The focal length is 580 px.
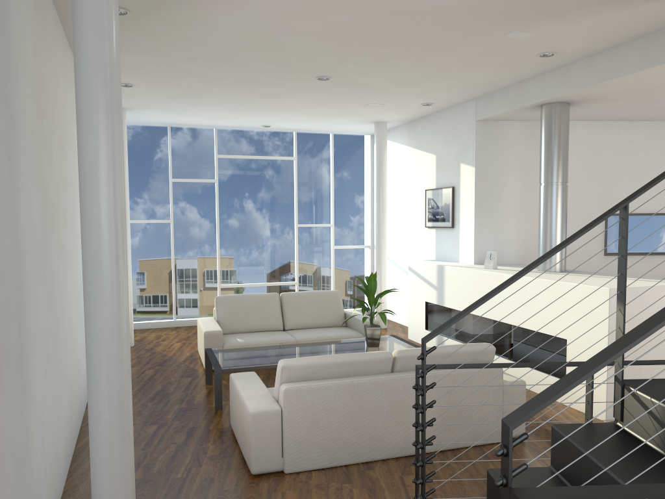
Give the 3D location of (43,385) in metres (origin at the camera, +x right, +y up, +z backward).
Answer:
(-1.15, -0.48, -2.29)

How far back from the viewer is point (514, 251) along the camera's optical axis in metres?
5.53

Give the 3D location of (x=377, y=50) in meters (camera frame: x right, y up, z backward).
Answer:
(0.30, 1.43, -3.84)

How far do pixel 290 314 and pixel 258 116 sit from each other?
2.22 meters

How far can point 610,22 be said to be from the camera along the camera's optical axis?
3330mm

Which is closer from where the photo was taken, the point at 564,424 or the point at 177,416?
the point at 564,424

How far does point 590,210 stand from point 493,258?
130cm

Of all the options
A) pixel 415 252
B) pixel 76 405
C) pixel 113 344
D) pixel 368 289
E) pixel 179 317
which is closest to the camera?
pixel 113 344

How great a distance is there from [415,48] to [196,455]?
287 centimetres

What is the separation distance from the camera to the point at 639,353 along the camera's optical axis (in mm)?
3664

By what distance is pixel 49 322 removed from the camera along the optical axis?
98.6 inches

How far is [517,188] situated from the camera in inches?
216

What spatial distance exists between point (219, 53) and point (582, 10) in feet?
7.41

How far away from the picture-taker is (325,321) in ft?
18.6

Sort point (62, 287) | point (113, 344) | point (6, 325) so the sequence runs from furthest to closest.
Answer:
point (62, 287) → point (113, 344) → point (6, 325)

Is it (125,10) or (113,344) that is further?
(125,10)

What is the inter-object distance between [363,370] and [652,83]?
2.87 meters

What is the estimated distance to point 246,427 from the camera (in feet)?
9.63

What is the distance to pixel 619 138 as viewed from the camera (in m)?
5.49

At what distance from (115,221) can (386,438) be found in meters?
1.85

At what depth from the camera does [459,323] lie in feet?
17.2

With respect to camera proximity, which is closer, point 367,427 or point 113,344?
point 113,344

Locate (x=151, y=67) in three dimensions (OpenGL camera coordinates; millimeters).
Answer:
(-1331, 1447, -4238)
